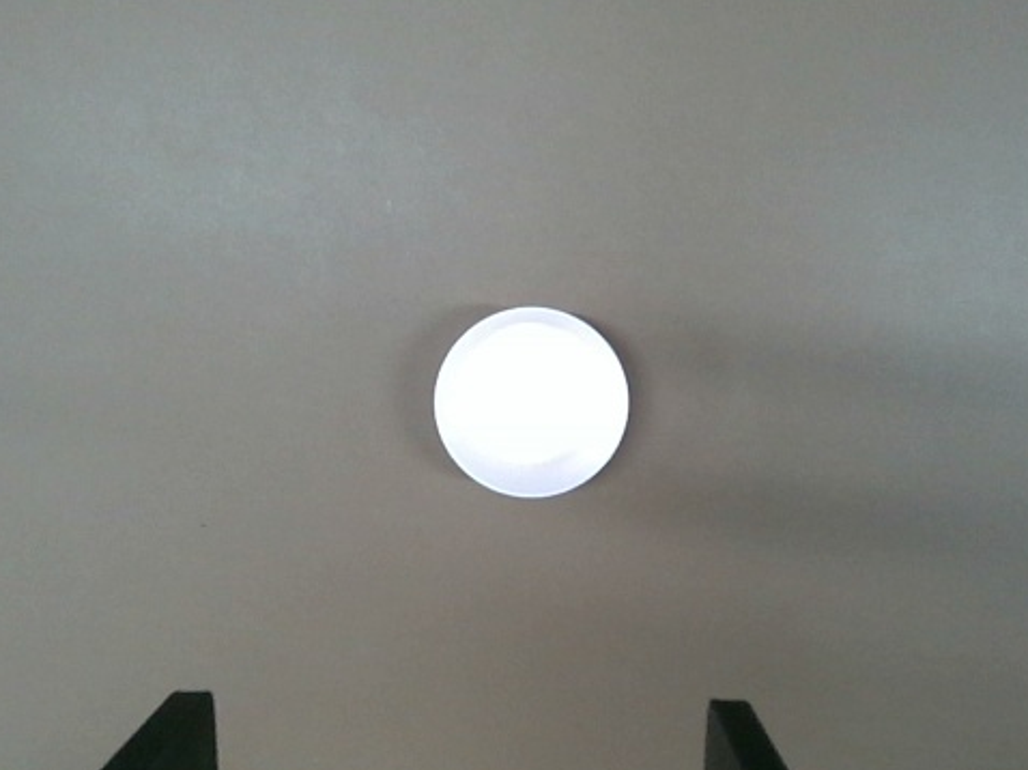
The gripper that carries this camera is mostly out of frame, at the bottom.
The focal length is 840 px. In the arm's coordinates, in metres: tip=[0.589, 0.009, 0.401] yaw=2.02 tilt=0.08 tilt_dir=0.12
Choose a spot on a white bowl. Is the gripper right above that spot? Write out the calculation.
White bowl: pixel (530, 401)
Going straight down, the gripper lands at: (515, 426)
Gap right in the picture ≈ 0.010 m
Gap up in the picture ≈ 0.018 m
Picture right, in the arm's axes = (cos(yaw), sin(yaw)) = (cos(2.02), sin(2.02)) = (-0.434, 0.901)
Picture up, in the arm's axes = (-sin(yaw), cos(yaw)) = (-0.901, -0.434)
Move = gap right × picture right + gap up × picture up = 0.010 × (-0.434, 0.901) + 0.018 × (-0.901, -0.434) = (-0.021, 0.001) m
New position = tip + move = (0.589, 0.009) + (-0.021, 0.001) = (0.568, 0.010) m
Distance to move = √((-0.021)² + 0.001²) = 0.021 m
Lined up (within 0.02 m)? 0.021 ≥ 0.02, so no
